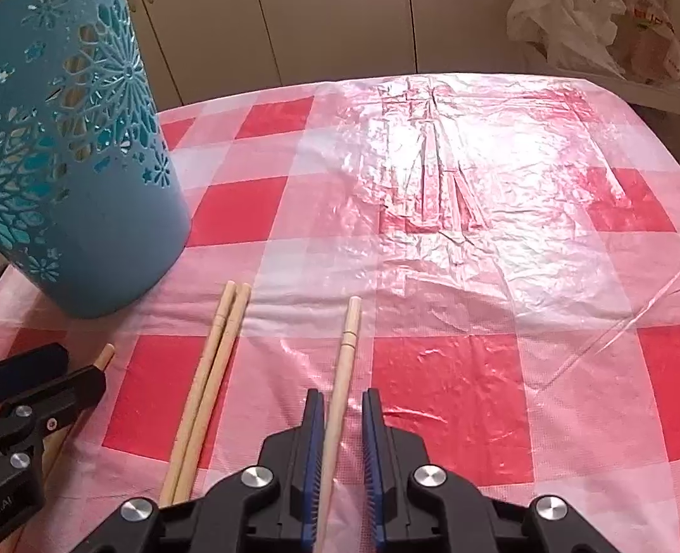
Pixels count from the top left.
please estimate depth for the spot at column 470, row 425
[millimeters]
118
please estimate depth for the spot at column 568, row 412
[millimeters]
112
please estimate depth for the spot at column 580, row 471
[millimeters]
97
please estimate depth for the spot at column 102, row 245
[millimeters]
155
